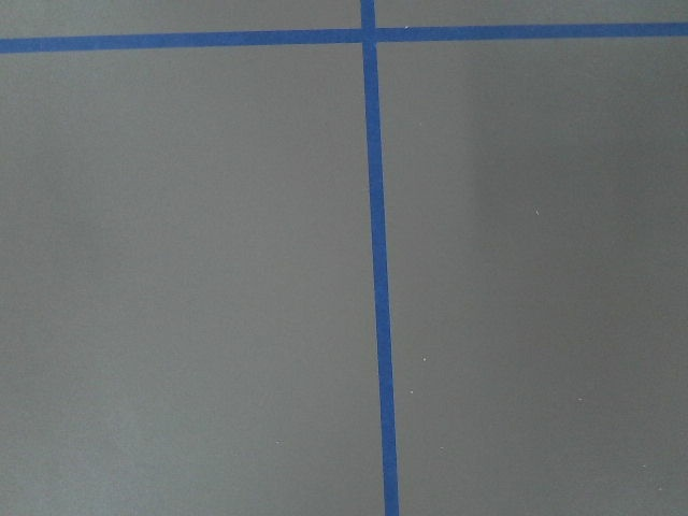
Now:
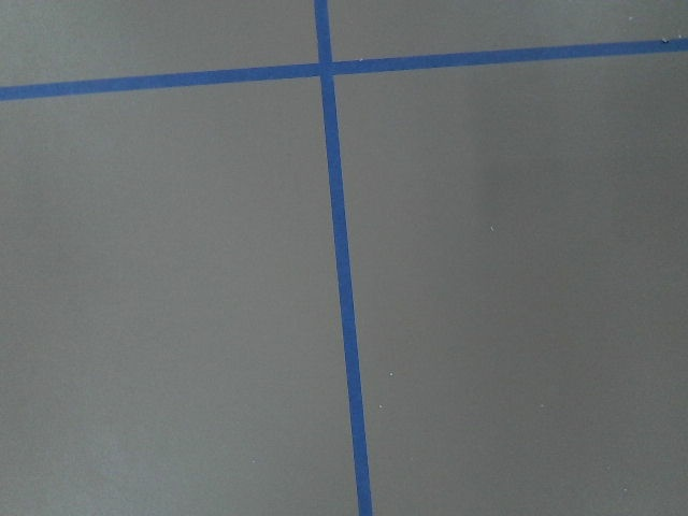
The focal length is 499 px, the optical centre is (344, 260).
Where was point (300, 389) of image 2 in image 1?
[327, 373]
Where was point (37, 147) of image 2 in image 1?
[57, 104]
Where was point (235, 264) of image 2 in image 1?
[264, 239]
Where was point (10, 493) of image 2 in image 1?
[16, 471]
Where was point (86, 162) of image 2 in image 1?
[110, 123]
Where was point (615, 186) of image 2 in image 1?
[665, 174]
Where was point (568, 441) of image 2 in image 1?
[603, 437]
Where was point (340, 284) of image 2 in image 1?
[373, 264]
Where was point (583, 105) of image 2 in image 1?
[636, 87]
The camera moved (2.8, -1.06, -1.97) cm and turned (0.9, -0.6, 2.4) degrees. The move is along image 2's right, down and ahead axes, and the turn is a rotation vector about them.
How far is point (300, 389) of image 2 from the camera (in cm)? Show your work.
Same point in image 1: (327, 373)
Lens distortion: small
With the camera's turn undone = (327, 373) rotated by (-0.9, 0.6, -2.4) degrees = (337, 382)
Parallax in x = 337 - 300 = 37 px
Pixels from centre = 337 - 344 = -7 px
Depth = (focal length * move right - pixels from centre * move ahead) / parallax = (499 * 2.8 - (-7) * (-1.97)) / 37 = (1397.2 - 13.79) / 37 = 1383.41 / 37 = 37.4 cm
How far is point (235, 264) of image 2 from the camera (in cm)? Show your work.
Same point in image 1: (264, 239)
Lens distortion: small
With the camera's turn undone = (264, 239) rotated by (-0.9, 0.6, -2.4) degrees = (269, 250)
Parallax in x = 269 - 235 = 34 px
Pixels from centre = 269 - 344 = -75 px
Depth = (focal length * move right - pixels from centre * move ahead) / parallax = (499 * 2.8 - (-75) * (-1.97)) / 34 = (1397.2 - 147.75) / 34 = 1249.45 / 34 = 36.7 cm
